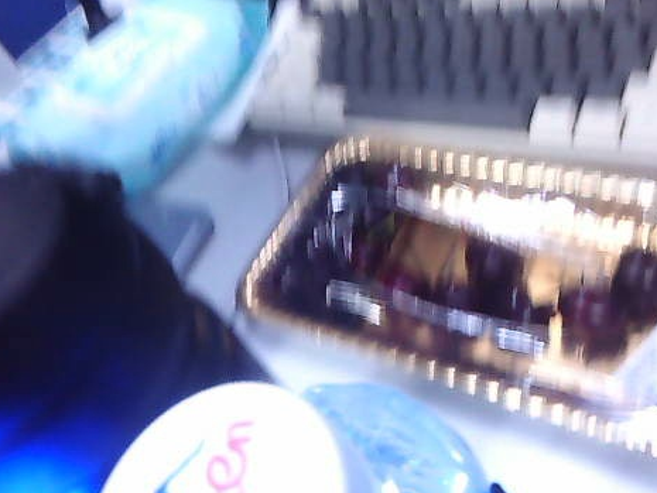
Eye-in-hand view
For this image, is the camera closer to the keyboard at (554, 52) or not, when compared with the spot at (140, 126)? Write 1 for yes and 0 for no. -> 1
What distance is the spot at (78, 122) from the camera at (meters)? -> 0.455m
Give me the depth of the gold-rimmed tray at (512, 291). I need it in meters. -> 0.300m
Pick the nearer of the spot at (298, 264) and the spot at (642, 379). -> the spot at (642, 379)
